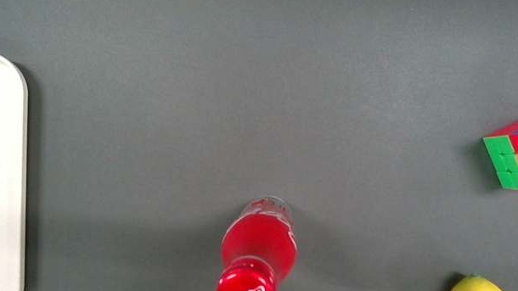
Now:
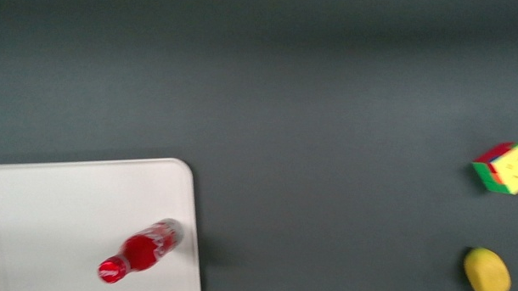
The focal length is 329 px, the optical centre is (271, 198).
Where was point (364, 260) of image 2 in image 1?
[293, 271]
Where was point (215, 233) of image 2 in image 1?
[59, 193]
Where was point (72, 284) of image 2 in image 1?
out of view
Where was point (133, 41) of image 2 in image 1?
out of view
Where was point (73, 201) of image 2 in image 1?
out of view
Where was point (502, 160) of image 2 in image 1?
out of view
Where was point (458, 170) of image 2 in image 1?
[459, 148]
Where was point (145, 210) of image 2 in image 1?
out of view
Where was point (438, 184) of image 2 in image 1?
[425, 165]
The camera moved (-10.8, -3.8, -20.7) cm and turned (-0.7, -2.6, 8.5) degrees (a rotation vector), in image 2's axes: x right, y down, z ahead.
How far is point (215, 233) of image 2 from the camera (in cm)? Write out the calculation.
Match in image 1: (59, 193)
Lens distortion: small
With the camera's turn undone = (59, 193) rotated by (0.7, 2.6, -8.5) degrees = (81, 219)
Parallax in x = 81 − 215 = -134 px
Pixels from centre = 81 − 271 = -190 px
Depth = (focal length × move right − pixels from centre × move ahead) / parallax = (329 × (-10.8) − (-190) × (-20.7)) / (-134) = (-3553.2 − 3933) / (-134) = -7486.2 / (-134) = 55.9 cm
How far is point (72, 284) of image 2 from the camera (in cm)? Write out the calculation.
Match in image 1: out of view, so can't triangulate
Depth ≈ 57.3 cm
